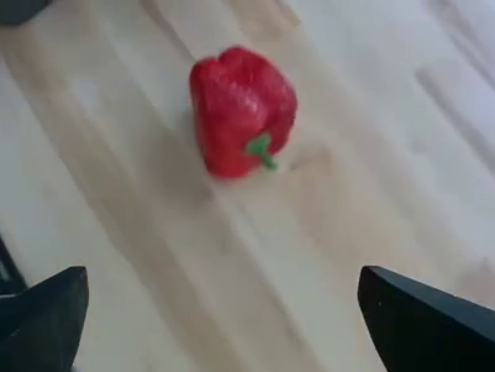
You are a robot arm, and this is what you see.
**What width must the gripper clear to close on the red pepper?**
The red pepper: about 61 millimetres.

